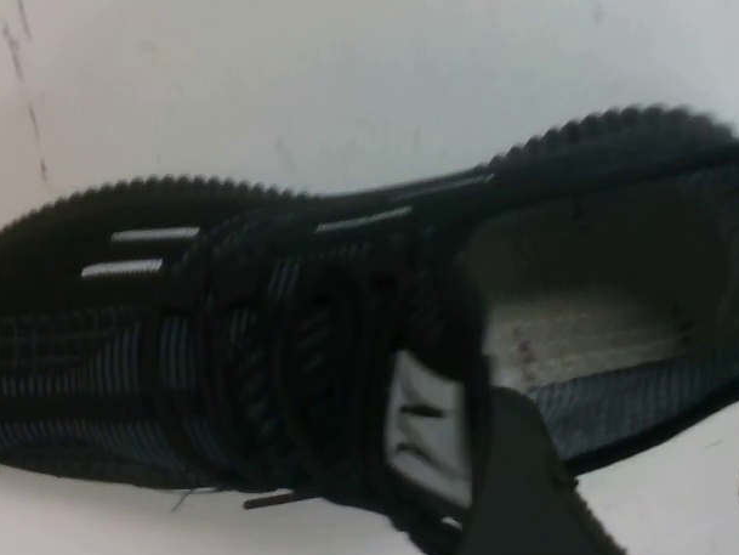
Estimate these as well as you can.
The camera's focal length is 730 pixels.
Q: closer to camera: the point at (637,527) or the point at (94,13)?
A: the point at (94,13)
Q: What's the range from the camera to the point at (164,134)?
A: 25.3 cm
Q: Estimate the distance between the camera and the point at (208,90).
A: 25.0 cm
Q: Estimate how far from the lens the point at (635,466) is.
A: 27.4 cm
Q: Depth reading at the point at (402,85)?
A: 24.9 cm
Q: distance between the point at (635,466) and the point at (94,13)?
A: 24.7 cm
